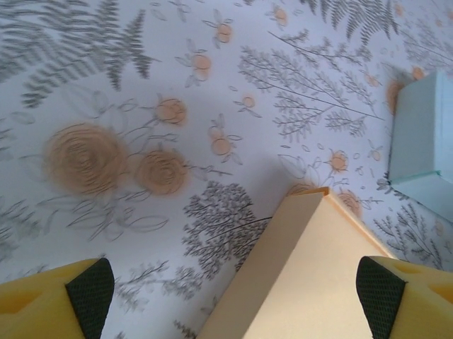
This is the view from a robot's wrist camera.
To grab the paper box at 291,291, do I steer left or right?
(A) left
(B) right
(B)
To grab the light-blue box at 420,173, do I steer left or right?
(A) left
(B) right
(B)
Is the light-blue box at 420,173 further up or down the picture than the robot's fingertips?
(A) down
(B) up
(B)
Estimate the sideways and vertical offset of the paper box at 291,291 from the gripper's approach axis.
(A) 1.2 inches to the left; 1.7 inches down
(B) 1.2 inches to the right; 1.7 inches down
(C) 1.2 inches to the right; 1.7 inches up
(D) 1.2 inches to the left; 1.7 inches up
(B)
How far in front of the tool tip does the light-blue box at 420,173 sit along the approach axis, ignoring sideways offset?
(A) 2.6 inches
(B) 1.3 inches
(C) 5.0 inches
(C)
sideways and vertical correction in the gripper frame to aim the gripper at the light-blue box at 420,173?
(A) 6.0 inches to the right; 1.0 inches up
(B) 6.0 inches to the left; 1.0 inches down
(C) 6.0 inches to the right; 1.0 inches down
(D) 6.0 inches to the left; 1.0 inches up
(C)
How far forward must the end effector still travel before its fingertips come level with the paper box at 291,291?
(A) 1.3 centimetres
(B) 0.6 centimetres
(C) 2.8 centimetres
(C)
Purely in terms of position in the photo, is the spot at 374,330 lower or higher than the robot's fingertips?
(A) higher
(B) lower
(B)
